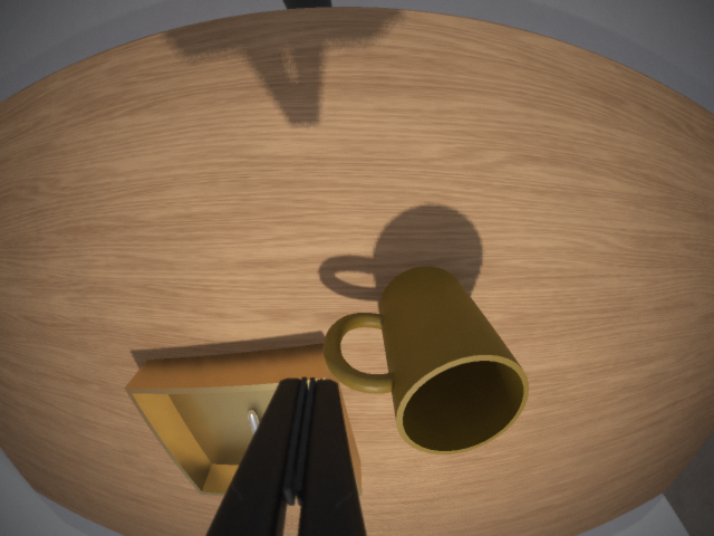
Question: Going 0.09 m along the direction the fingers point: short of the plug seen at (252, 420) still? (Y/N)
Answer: Y

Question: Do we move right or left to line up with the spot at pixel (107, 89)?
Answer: left

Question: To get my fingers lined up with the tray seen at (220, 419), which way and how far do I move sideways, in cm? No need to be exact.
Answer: left by 12 cm

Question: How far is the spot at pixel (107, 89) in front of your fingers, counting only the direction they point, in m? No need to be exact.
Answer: 0.16 m

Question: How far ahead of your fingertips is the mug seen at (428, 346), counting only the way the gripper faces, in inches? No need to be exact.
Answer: 2 in

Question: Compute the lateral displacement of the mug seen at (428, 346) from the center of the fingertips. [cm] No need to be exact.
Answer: right by 5 cm

